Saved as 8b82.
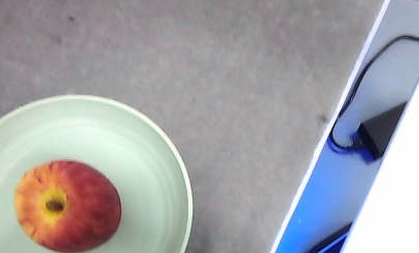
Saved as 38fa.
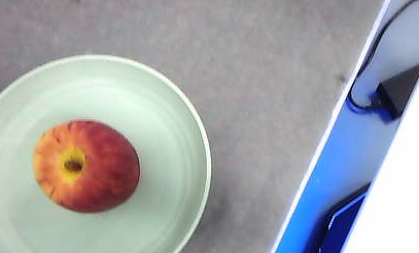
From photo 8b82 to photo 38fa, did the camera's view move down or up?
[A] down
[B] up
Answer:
[A]
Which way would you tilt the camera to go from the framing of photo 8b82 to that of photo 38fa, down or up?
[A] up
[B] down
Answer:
[B]
